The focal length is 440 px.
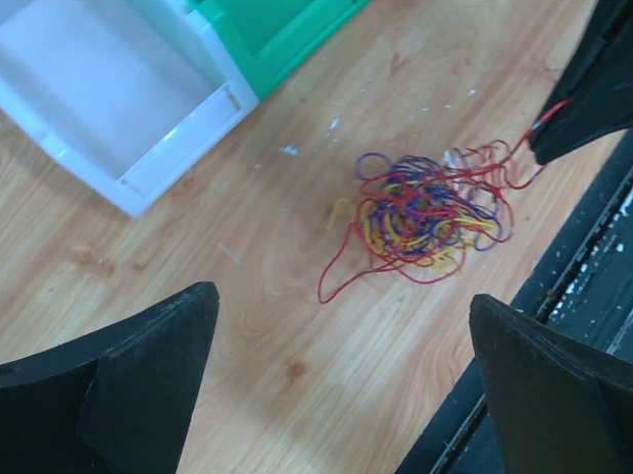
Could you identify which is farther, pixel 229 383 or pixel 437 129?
pixel 437 129

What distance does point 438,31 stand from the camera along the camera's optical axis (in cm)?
37.3

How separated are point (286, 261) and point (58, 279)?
6.45 inches

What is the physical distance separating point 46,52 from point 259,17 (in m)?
0.16

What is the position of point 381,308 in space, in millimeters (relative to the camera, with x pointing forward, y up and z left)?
(354, -58, -53)

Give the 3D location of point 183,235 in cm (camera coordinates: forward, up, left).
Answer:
(33.9, 0.1, 10.0)

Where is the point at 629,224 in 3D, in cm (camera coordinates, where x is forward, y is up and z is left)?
(38.7, 1.1, -29.0)

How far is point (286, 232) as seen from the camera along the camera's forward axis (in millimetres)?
348

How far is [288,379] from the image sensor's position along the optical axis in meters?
0.34

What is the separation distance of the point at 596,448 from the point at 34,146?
0.37 meters

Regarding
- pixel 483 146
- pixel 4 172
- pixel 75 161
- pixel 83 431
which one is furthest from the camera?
pixel 483 146

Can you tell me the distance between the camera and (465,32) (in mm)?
376

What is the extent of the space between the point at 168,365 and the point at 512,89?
1.233 ft

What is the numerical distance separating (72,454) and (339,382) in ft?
0.95

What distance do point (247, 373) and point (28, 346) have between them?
0.15m

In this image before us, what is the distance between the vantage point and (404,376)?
0.35m

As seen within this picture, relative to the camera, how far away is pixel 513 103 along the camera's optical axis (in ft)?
1.24

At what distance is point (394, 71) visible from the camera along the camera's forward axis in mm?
366

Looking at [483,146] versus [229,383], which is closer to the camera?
[229,383]

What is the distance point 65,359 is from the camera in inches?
3.33

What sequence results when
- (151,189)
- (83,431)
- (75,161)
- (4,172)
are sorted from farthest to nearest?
(4,172)
(151,189)
(75,161)
(83,431)

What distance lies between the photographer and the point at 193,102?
0.34 meters

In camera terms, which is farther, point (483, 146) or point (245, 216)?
point (483, 146)
